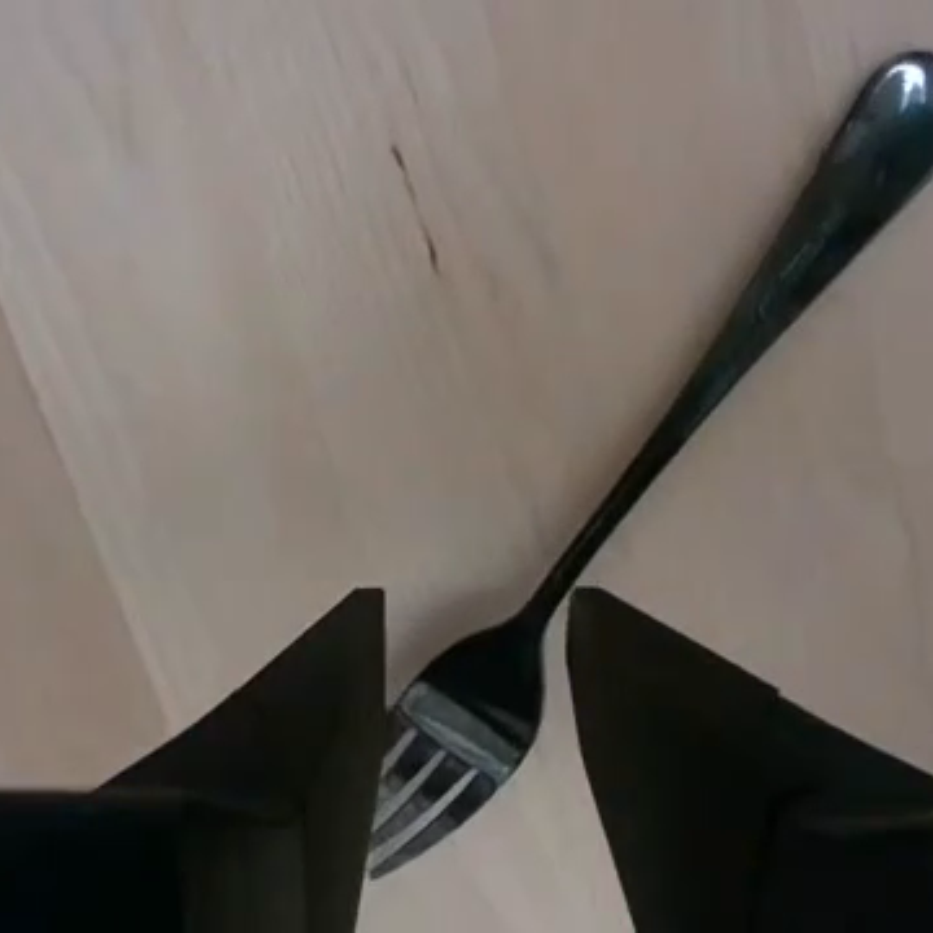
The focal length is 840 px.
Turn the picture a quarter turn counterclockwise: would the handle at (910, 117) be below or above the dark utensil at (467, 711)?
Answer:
Above.
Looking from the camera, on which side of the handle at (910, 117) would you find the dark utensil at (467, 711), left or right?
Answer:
Left.
